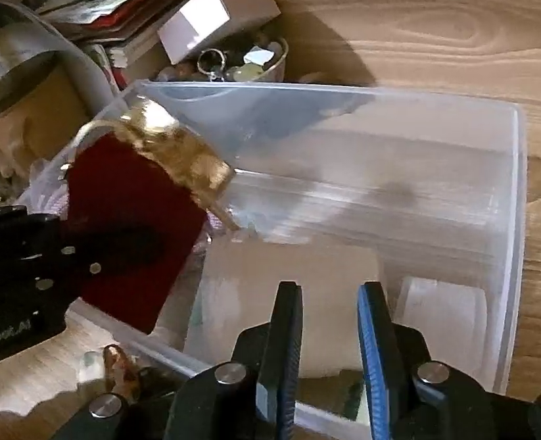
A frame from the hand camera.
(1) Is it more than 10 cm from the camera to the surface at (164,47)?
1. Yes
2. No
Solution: 1
